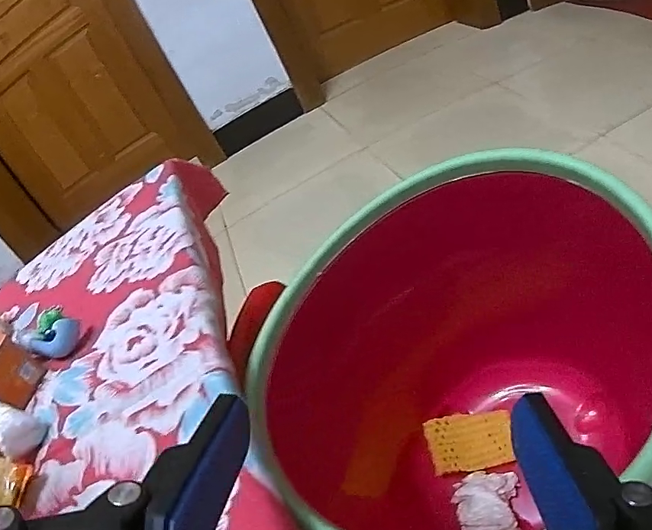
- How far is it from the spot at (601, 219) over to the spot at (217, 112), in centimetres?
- 167 centimeters
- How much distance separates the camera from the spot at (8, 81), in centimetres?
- 152 centimeters
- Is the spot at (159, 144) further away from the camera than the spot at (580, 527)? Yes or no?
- Yes
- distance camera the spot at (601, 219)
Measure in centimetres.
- 23 centimeters
